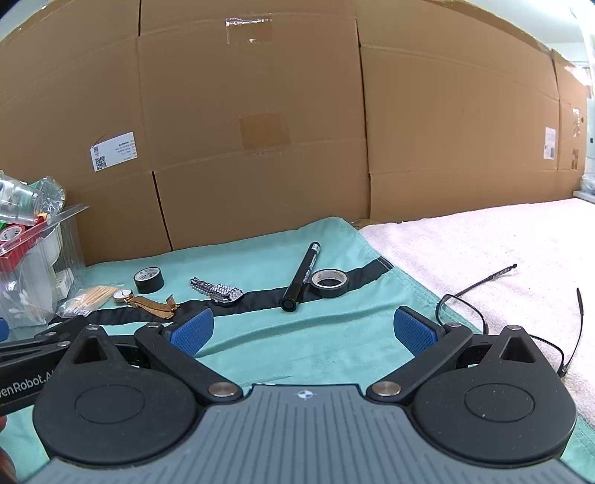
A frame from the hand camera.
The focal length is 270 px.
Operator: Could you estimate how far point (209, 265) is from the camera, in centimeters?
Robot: The depth is 36.1 cm.
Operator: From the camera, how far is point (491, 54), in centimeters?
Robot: It's about 40.0 cm away.
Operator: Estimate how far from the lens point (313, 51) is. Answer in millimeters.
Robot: 347 mm from the camera.
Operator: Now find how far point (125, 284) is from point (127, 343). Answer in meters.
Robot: approx 0.310 m
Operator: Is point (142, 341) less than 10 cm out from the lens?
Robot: yes
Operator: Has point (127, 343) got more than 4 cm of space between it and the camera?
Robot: yes
